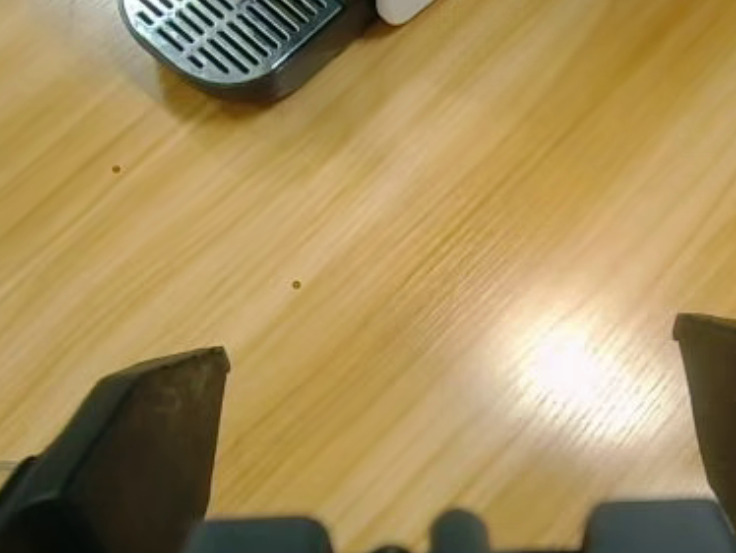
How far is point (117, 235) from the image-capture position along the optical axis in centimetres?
29.1

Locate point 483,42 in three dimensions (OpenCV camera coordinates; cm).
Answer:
(6.1, -12.0, 32.8)

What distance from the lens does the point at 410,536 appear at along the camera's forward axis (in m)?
0.242

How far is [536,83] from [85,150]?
0.222m

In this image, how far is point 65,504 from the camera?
7.4 cm

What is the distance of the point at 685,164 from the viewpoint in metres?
0.305

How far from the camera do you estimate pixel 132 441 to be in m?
0.089

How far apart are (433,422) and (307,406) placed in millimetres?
58

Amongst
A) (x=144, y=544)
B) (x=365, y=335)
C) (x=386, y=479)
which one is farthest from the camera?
(x=365, y=335)

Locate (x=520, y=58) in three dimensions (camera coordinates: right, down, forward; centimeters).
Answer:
(8.1, -11.2, 32.5)

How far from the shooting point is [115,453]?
3.34 inches

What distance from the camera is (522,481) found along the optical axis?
0.249 metres

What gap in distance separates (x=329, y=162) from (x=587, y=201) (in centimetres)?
13.0

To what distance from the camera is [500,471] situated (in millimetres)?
251

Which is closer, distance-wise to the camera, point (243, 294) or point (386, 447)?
point (386, 447)

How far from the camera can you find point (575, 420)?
0.259 metres

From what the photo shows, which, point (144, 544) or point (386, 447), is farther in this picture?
point (386, 447)

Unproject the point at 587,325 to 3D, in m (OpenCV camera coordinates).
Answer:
(0.106, 0.023, 0.275)

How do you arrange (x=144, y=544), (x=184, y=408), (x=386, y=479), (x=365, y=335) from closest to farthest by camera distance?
1. (x=144, y=544)
2. (x=184, y=408)
3. (x=386, y=479)
4. (x=365, y=335)

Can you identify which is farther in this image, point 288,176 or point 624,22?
point 624,22

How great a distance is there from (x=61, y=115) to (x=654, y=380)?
308 mm

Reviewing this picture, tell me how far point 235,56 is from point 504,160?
133mm
